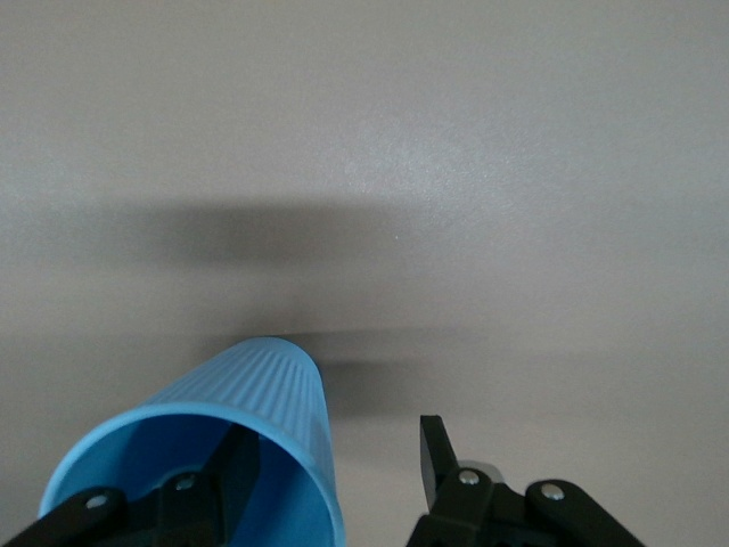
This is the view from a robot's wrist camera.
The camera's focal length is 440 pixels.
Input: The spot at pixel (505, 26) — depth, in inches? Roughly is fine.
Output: 8
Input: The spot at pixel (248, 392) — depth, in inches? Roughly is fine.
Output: 5
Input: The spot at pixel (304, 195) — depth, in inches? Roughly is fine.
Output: 8
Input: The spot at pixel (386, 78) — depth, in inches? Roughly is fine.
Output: 8
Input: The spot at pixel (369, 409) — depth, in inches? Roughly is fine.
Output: 9
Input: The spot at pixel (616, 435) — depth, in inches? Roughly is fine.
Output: 9
